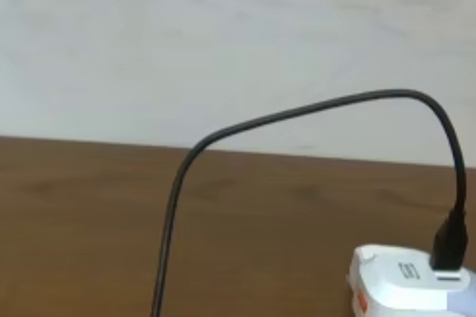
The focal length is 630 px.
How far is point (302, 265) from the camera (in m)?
0.444
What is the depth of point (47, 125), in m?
0.600
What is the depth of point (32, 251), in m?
0.439
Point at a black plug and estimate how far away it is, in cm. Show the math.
Position in the image: (453, 234)
Opposite edges: (444, 272), (457, 211)
Span in pixels = √((457 - 444)² + (272 - 211)²) = 62 px
Actual span ≈ 3.4 cm
Depth = focal length · actual span / span in pixels = 630 · 3.4 / 62 = 34.5 cm
